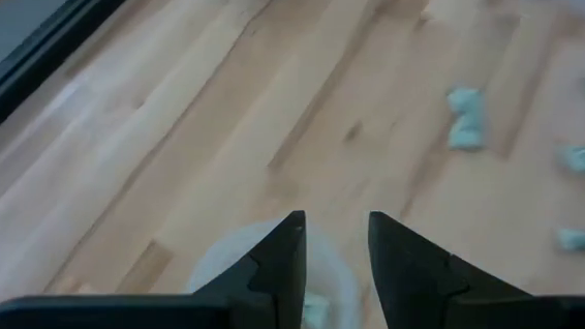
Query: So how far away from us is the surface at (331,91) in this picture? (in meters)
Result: 0.309 m
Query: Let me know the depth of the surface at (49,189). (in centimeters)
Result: 28.9 cm
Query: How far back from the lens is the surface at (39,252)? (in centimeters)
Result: 27.1 cm
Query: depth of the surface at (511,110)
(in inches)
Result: 11.5 in
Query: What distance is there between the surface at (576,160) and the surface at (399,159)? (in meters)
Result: 0.145 m
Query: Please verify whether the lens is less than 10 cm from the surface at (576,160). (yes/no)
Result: no
